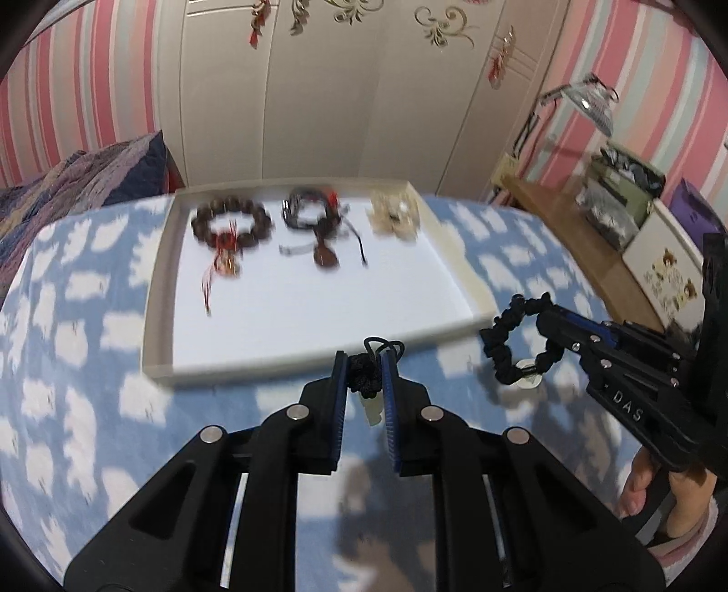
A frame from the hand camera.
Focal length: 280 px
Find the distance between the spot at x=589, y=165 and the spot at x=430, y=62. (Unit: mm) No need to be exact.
709

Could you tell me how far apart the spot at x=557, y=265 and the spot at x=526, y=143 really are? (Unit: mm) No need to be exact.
814

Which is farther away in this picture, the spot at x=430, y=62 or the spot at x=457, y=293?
spot at x=430, y=62

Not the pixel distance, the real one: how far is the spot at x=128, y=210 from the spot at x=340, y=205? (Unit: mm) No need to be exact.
313

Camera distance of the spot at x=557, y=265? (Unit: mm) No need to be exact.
423

